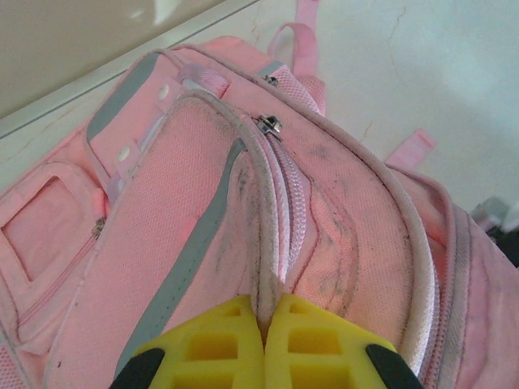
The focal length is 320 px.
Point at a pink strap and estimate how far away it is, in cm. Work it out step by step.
Location: (417, 146)
Endpoints: (402, 143), (420, 161)
Size in pixels = sqrt((420 - 402)**2 + (161 - 143)**2) = 25 px
True size ~ 2.8 cm
Distance = focal length * true size / size in pixels = 320 * 2.8 / 25 = 35.8 cm
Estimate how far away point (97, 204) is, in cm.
29.5
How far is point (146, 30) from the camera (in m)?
0.403
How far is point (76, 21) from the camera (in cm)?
34.8
